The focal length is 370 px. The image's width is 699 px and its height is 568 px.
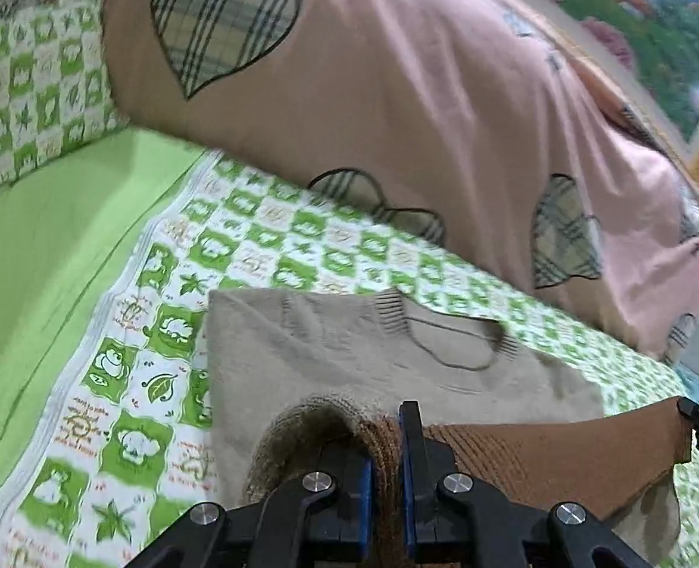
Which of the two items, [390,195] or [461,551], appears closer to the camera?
[461,551]

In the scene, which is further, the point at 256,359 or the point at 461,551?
the point at 256,359

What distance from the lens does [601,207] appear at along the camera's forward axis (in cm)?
50.2

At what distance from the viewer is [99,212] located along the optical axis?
0.956 feet

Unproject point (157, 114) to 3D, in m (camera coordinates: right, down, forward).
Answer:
(-0.258, -0.228, 0.404)

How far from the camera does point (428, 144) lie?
423 millimetres

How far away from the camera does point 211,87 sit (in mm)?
389

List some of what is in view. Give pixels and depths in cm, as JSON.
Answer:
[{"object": "green checkered bedsheet", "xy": [168, 333], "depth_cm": 24.7}]

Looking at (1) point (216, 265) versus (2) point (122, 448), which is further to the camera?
(1) point (216, 265)

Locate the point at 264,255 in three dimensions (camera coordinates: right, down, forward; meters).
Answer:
(-0.083, -0.029, 0.351)

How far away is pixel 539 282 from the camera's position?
1.837ft

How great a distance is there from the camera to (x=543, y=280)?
1.832ft

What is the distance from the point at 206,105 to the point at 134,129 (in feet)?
0.361

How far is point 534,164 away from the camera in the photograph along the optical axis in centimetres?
44.6

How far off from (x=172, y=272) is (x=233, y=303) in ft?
0.232

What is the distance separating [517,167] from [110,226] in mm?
487

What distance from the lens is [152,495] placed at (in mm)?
159

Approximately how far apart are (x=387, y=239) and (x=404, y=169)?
93 mm
